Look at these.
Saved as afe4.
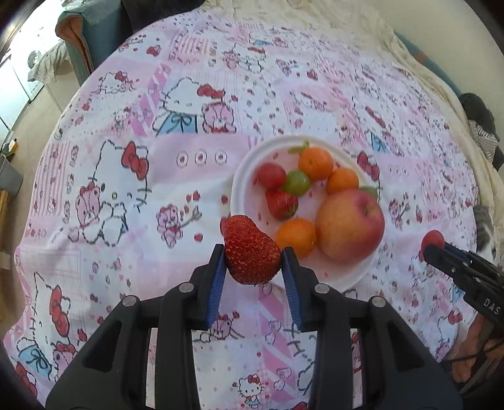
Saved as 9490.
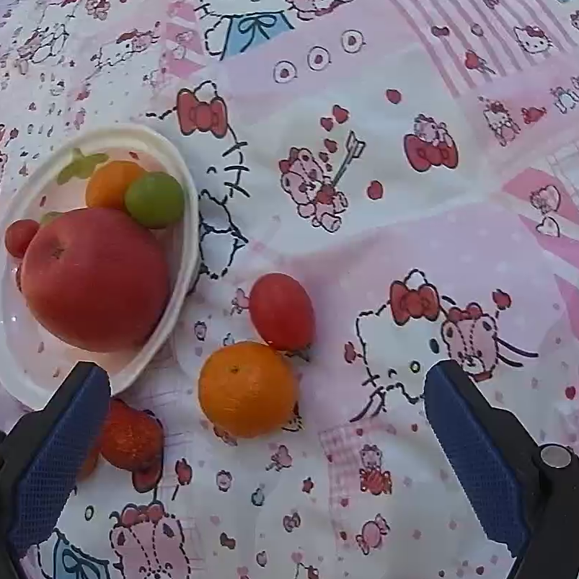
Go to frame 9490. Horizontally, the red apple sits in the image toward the left.
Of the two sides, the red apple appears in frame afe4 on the right.
